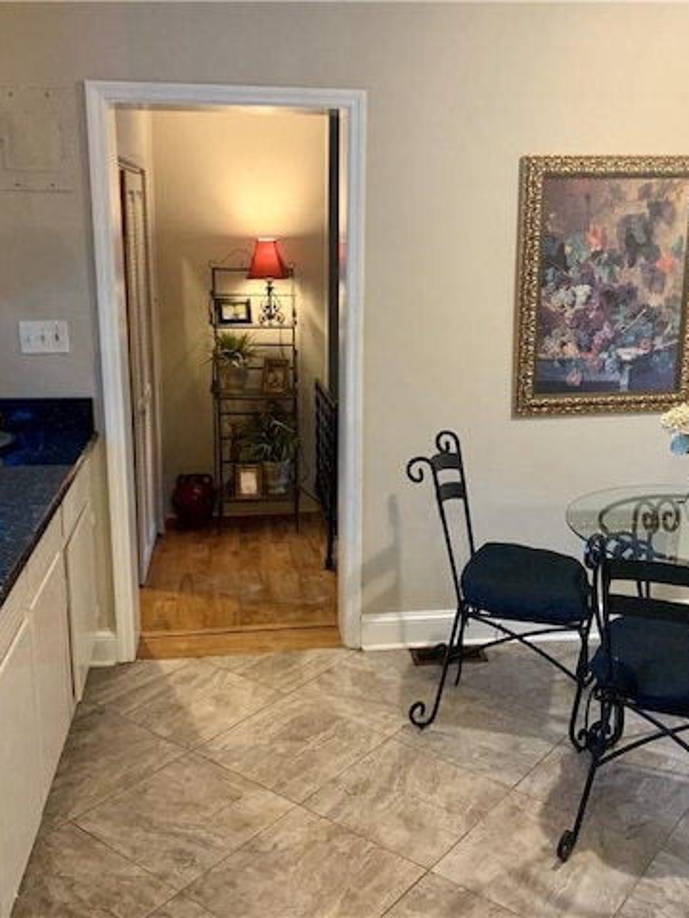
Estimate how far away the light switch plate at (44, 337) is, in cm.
303.7
